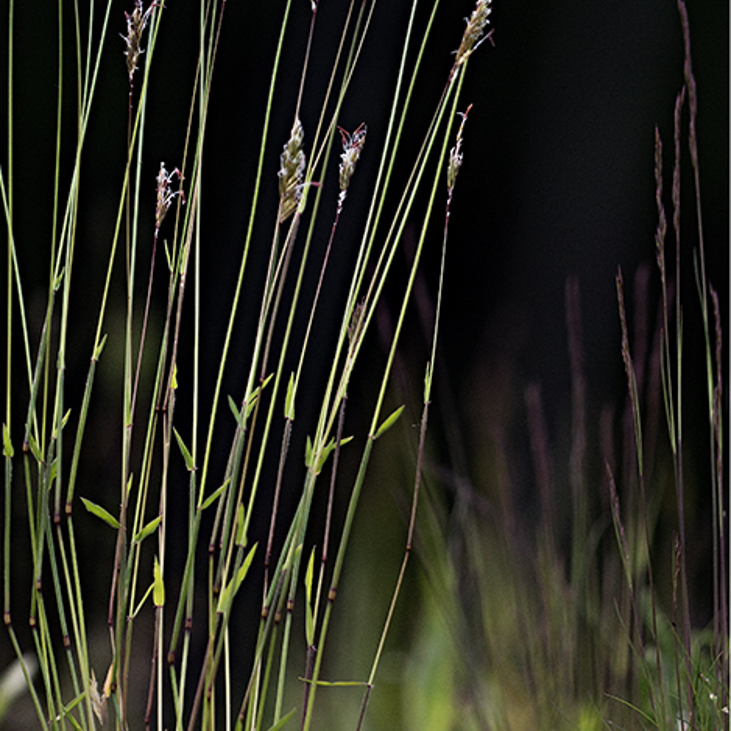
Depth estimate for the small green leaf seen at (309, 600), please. 46.5 cm.
